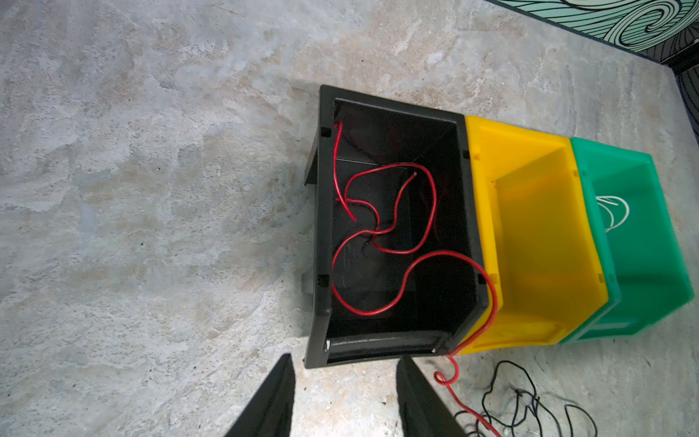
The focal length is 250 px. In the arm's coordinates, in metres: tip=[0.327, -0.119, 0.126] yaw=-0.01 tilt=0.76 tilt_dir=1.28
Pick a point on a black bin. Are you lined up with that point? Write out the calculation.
Black bin: at (391, 131)
Going straight down, the gripper lands at: (316, 340)
Offset right in the image ≈ 0.060 m
Offset up in the image ≈ 0.148 m
Image right, in the arm's axes = (cos(yaw), sin(yaw)) = (cos(-0.01), sin(-0.01)) = (1.000, -0.010)
Image up, in the arm's axes = (-sin(yaw), cos(yaw)) = (0.010, 1.000)
Move = offset right × image right + offset up × image up = 0.060 × (1.000, -0.010) + 0.148 × (0.010, 1.000) = (0.061, 0.147) m
New position = tip + move = (0.327, -0.119) + (0.061, 0.147) = (0.388, 0.028) m
Distance to move = √(0.061² + 0.147²) = 0.159 m
Lined up (within 0.02 m)? 0.159 ≥ 0.02, so no
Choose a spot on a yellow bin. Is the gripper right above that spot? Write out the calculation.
Yellow bin: at (542, 266)
Going straight down, the gripper lands at: (316, 340)
Offset right in the image ≈ 0.224 m
Offset up in the image ≈ 0.048 m
Image right, in the arm's axes = (cos(yaw), sin(yaw)) = (cos(-0.01), sin(-0.01)) = (1.000, -0.010)
Image up, in the arm's axes = (-sin(yaw), cos(yaw)) = (0.010, 1.000)
Move = offset right × image right + offset up × image up = 0.224 × (1.000, -0.010) + 0.048 × (0.010, 1.000) = (0.224, 0.046) m
New position = tip + move = (0.327, -0.119) + (0.224, 0.046) = (0.551, -0.073) m
Distance to move = √(0.224² + 0.046²) = 0.229 m
Lined up (within 0.02 m)? 0.229 ≥ 0.02, so no
